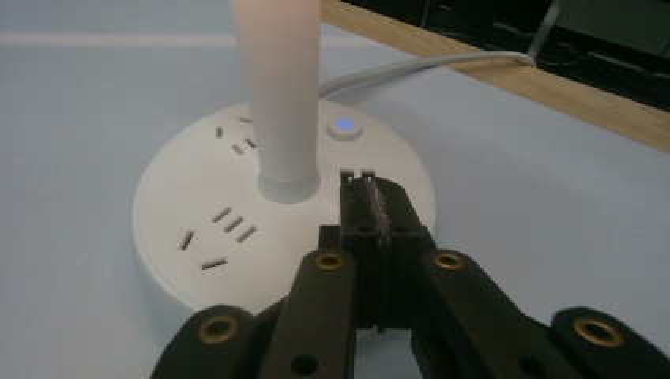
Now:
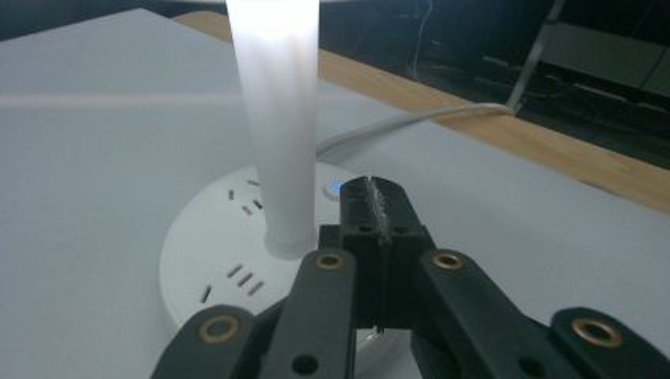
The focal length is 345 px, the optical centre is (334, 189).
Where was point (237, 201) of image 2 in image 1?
[226, 139]
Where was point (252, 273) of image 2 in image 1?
[242, 218]
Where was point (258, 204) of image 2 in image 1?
[250, 143]
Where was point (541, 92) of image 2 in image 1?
[553, 60]
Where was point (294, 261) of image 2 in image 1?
[293, 206]
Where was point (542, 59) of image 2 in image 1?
[558, 23]
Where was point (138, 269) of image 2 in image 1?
[114, 217]
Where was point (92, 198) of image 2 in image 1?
[65, 141]
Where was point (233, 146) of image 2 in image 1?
[225, 89]
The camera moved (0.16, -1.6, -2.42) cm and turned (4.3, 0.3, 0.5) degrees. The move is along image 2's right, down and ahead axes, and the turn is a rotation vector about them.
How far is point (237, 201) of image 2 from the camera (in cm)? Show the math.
Match in image 1: (226, 139)
Lens distortion: small
Corrected for the turn = (226, 139) rotated by (-4.3, -0.3, -0.5) degrees = (225, 166)
Disparity in y = 166 - 201 = -35 px
Pixels from centre = 166 - 189 = -23 px
Depth = (focal length · move down - pixels from centre · move ahead) / disparity = (345 · (-1.6) - (-23) · (-2.42)) / (-35) = (-552 - 55.66) / (-35) = -607.66 / (-35) = 17.4 cm
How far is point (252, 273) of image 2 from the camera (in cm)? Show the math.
Match in image 1: (242, 218)
Lens distortion: small
Corrected for the turn = (242, 218) rotated by (-4.3, -0.3, -0.5) degrees = (240, 245)
Disparity in y = 245 - 273 = -28 px
Pixels from centre = 245 - 189 = 56 px
Depth = (focal length · move down - pixels from centre · move ahead) / disparity = (345 · (-1.6) - 56 · (-2.42)) / (-28) = (-552 - (-135.52)) / (-28) = -416.48 / (-28) = 14.9 cm
